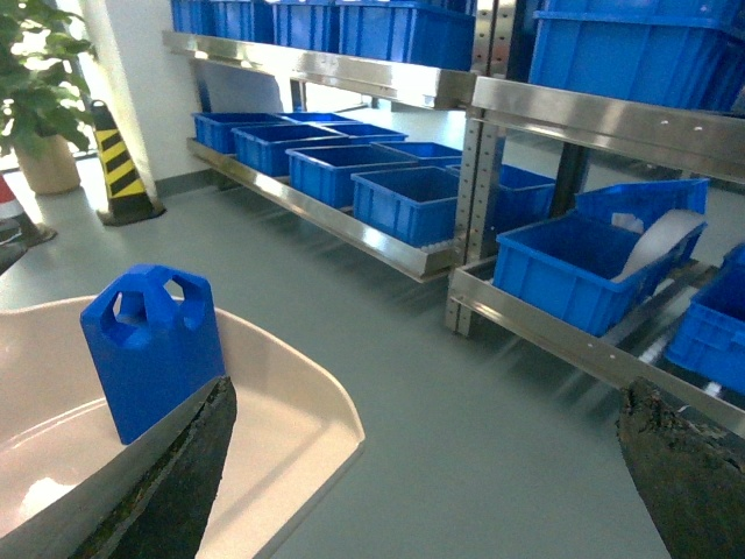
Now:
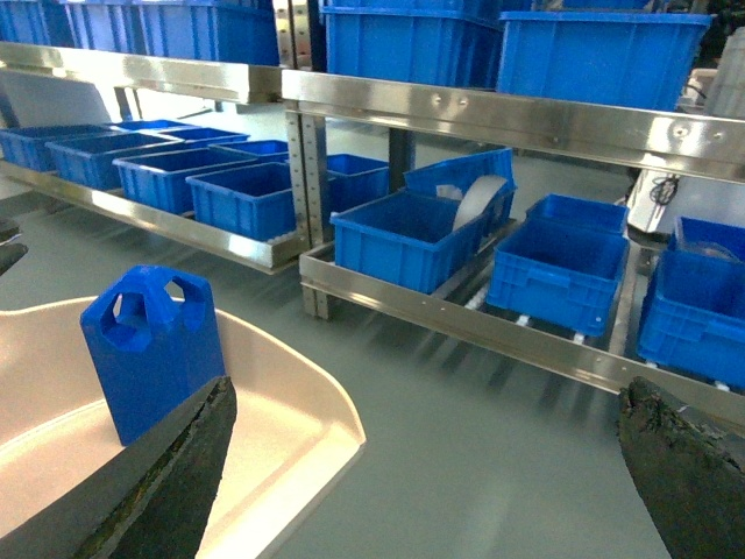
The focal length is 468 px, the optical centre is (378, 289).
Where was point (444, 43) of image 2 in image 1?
[682, 57]
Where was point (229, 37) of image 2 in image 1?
[424, 39]
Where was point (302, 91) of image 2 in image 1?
[494, 100]
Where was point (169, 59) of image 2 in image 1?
[360, 59]
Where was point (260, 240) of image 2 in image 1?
[414, 246]
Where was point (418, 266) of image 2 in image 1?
[591, 303]
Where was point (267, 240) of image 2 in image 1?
[421, 247]
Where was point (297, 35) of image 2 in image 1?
[496, 40]
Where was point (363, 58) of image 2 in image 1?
[575, 69]
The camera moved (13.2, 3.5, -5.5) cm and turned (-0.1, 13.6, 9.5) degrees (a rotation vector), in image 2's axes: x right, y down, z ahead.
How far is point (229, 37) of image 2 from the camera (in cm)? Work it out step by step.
Match in image 1: (424, 39)
Lens distortion: small
Corrected for the turn = (424, 39) rotated by (0.1, -13.6, -9.5) degrees = (270, 39)
Shift in x = 270 - 229 = 41 px
Pixels from centre = 270 - 378 = -108 px
Depth = (focal length * move right - pixels from centre * move ahead) / shift = (468 * 13.2 - (-108) * (-5.5)) / 41 = (6177.6 - 594) / 41 = 5583.6 / 41 = 136.2 cm
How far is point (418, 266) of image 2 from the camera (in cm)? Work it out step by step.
Match in image 1: (591, 303)
Lens distortion: small
Corrected for the turn = (591, 303) rotated by (0.1, -13.6, -9.5) degrees = (468, 277)
Shift in x = 468 - 418 = 50 px
Pixels from centre = 468 - 378 = 90 px
Depth = (focal length * move right - pixels from centre * move ahead) / shift = (468 * 13.2 - 90 * (-5.5)) / 50 = (6177.6 - (-495)) / 50 = 6672.6 / 50 = 133.5 cm
